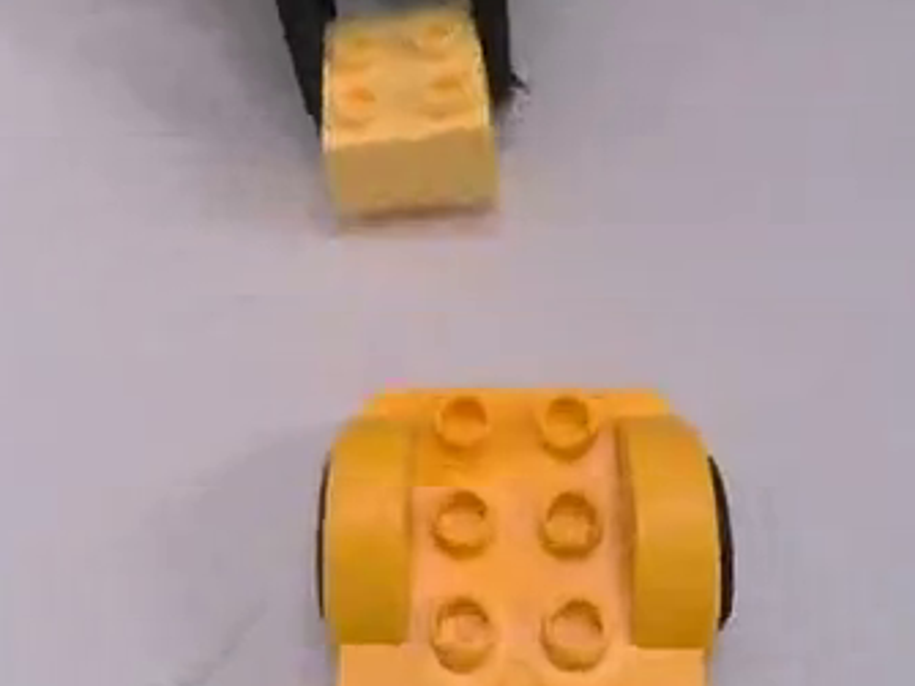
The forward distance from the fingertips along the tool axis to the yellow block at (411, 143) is 0.121 m.
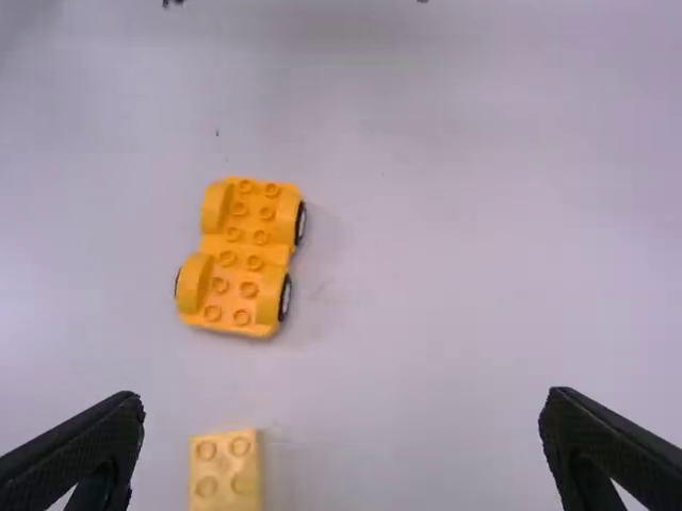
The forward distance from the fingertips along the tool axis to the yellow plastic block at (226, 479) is 0.060 m.
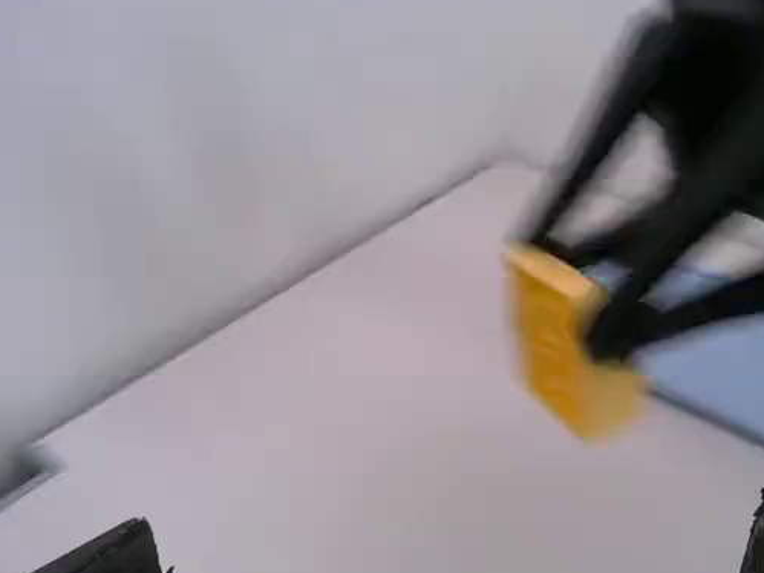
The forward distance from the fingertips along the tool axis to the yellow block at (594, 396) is 0.062 m.
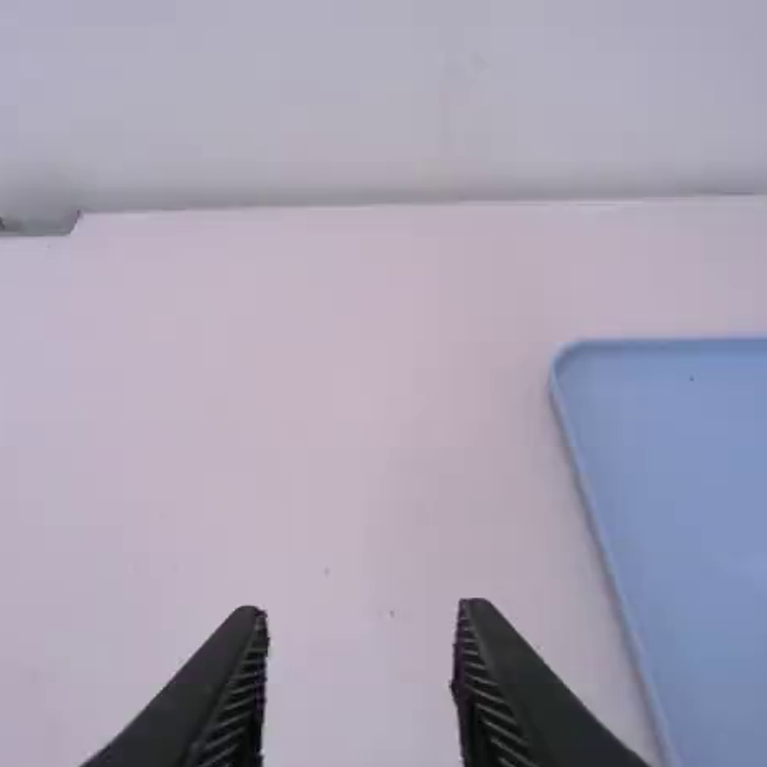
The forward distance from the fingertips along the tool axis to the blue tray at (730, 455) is 0.225 m.
